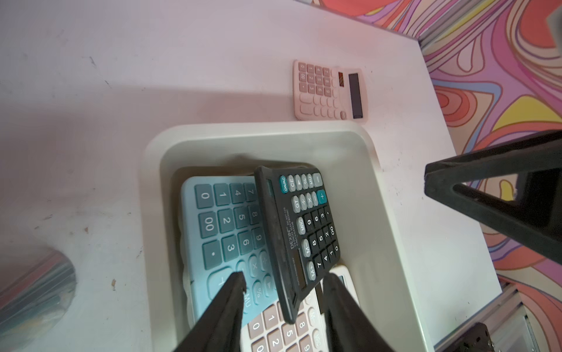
### If you flipped this picture across its horizontal axis, on which side of the blue calculator at (223, 237) would the pink calculator at (328, 89) be: right or left? Return JSON.
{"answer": "right"}

### If a torch held at the camera lights two identical objects, which ends up lit more weakly, the pink calculator at (328, 89) or the black calculator at (301, 238)? Return JSON.
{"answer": "the pink calculator"}

### For someone standing behind the camera and facing the same way, is the blue calculator at (223, 237) to their left or right of the pink calculator at (328, 89)? Return JSON.
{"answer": "left"}

